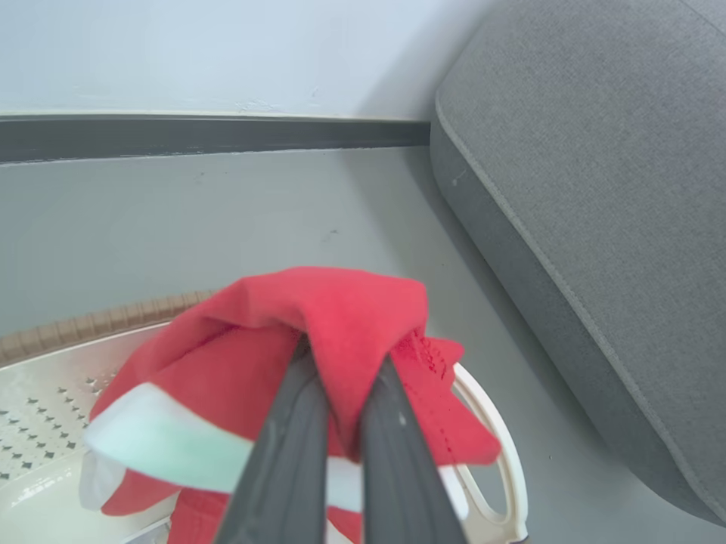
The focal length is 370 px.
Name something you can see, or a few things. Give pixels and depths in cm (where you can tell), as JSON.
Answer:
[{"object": "clothing", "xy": [339, 317]}, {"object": "dark baseboard", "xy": [119, 140], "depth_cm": 35.5}]

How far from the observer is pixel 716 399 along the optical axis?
28.9 cm

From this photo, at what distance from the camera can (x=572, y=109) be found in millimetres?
336

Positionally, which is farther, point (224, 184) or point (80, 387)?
point (224, 184)

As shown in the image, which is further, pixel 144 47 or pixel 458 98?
pixel 458 98

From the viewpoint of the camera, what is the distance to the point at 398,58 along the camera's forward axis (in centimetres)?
44.6

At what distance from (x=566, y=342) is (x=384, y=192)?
0.956 ft

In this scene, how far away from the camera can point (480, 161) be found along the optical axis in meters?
0.41

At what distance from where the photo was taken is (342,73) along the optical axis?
16.94 inches

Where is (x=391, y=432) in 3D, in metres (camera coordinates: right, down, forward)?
(0.005, 0.028, 0.064)

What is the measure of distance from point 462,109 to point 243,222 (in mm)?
270

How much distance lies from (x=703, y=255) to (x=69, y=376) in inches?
17.03

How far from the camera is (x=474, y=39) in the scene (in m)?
0.40

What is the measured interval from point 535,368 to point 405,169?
33.1cm

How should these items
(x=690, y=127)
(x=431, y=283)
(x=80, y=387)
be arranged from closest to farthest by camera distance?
(x=80, y=387) → (x=690, y=127) → (x=431, y=283)

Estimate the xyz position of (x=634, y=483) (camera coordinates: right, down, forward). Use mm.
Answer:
(342, 266, 454)

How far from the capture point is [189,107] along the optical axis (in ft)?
1.23

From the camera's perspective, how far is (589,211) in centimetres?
33.8
